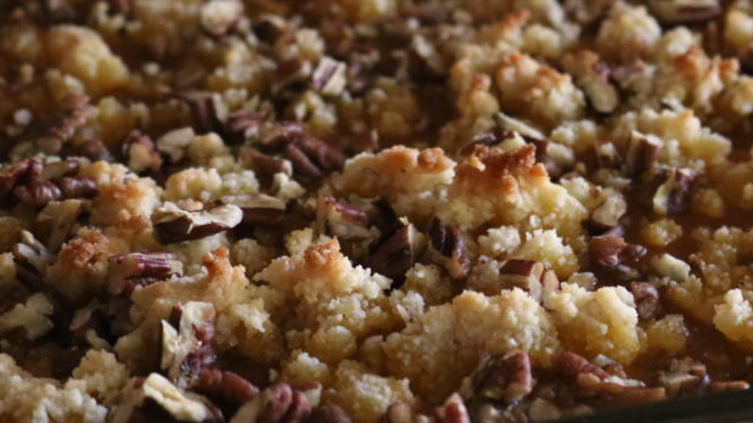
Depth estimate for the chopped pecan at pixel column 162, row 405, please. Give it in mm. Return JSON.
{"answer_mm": 277}
